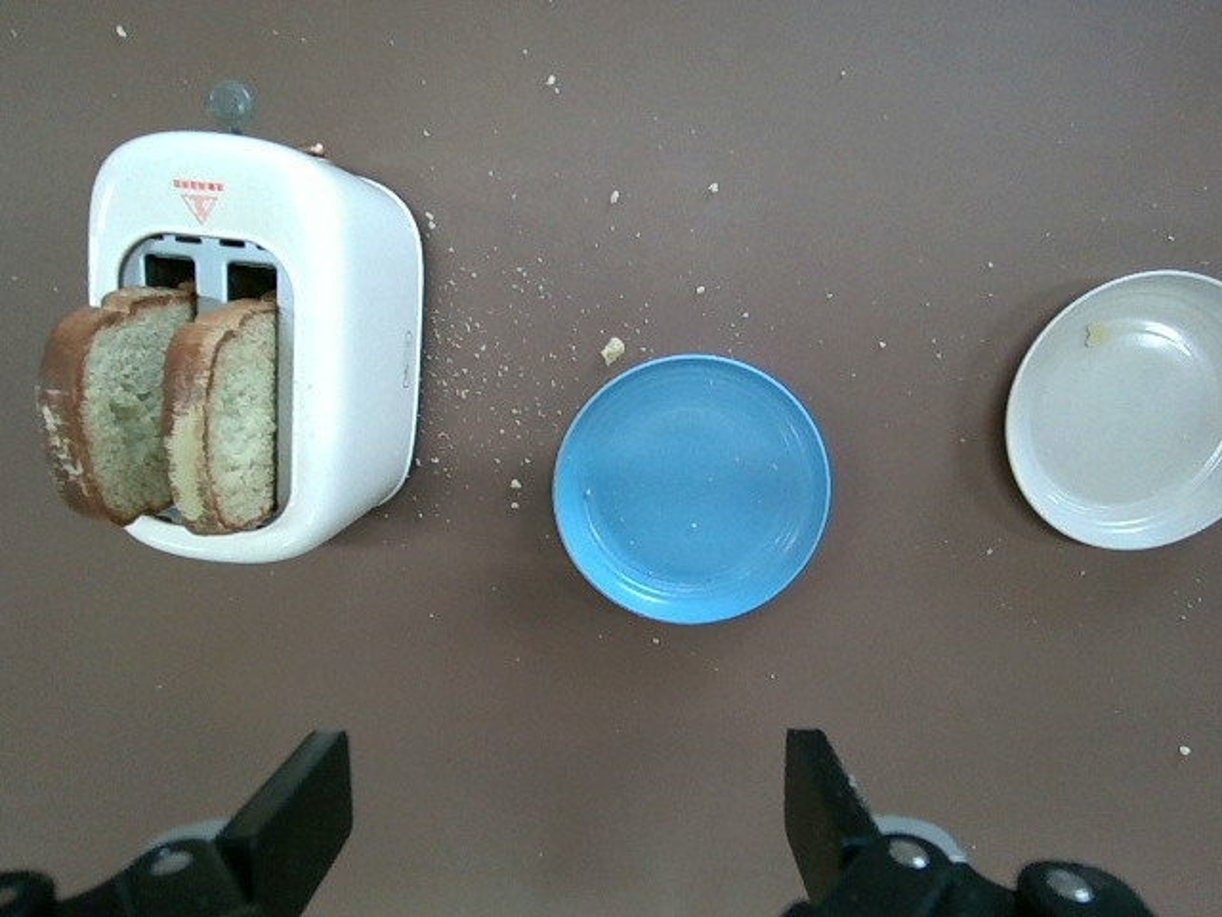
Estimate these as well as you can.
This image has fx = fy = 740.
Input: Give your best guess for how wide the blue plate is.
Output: about 19.6 centimetres
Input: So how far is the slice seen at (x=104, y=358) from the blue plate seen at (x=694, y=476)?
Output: about 36.3 centimetres
